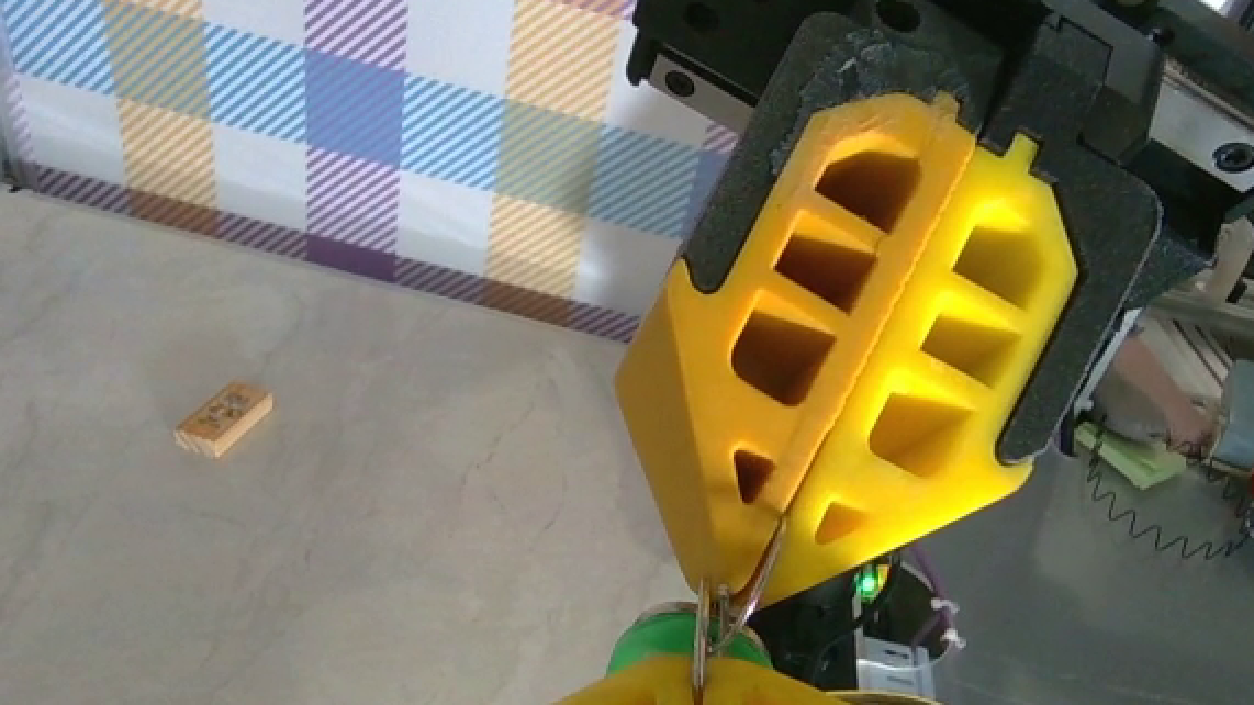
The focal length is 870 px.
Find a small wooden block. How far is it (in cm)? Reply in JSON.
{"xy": [227, 418], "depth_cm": 56.5}
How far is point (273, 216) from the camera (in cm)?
82.9
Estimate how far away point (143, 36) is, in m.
0.74
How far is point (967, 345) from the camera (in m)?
0.11
